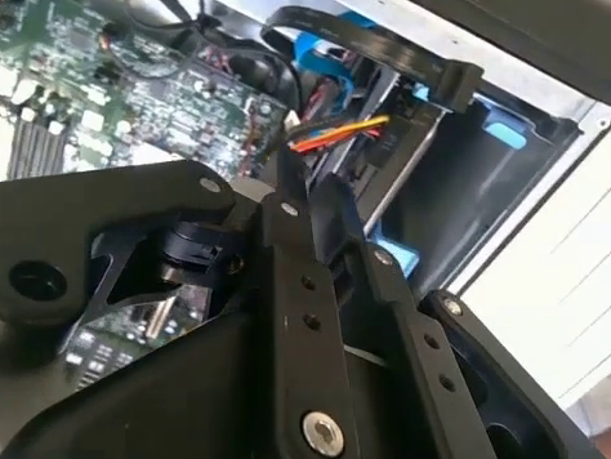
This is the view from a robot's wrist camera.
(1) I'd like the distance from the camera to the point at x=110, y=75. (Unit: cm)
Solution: 34.0
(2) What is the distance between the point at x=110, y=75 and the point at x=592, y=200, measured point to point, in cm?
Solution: 36.9
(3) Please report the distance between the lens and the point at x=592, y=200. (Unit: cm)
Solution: 39.7
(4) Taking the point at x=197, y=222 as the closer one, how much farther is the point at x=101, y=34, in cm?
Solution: 22.0
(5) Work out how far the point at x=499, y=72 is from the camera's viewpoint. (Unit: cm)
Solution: 17.5
